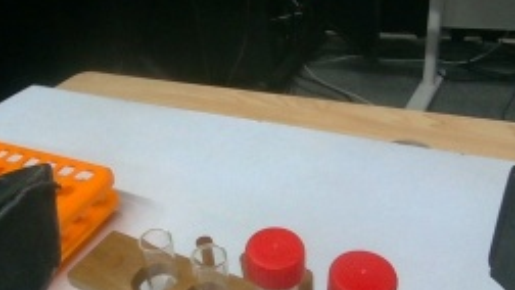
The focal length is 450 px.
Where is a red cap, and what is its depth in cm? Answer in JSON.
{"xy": [362, 276], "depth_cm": 13.6}
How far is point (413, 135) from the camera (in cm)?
45.2
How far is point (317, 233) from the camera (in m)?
0.335
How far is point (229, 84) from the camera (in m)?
1.774
